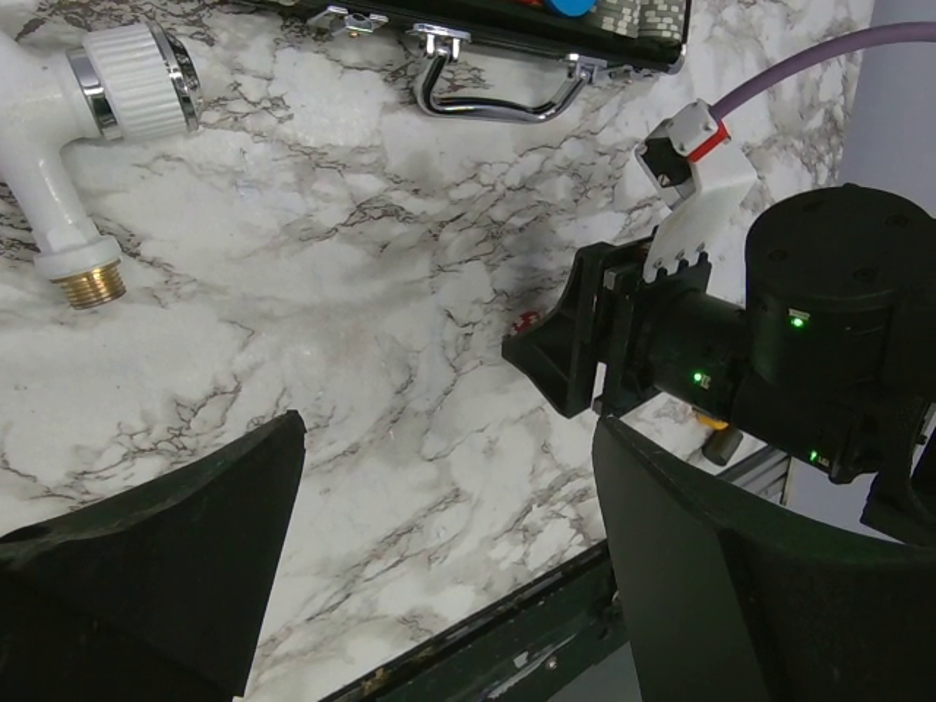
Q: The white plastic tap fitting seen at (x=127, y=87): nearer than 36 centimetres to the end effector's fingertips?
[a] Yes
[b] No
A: a
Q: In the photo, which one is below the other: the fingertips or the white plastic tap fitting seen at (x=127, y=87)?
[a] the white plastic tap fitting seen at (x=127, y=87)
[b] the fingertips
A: b
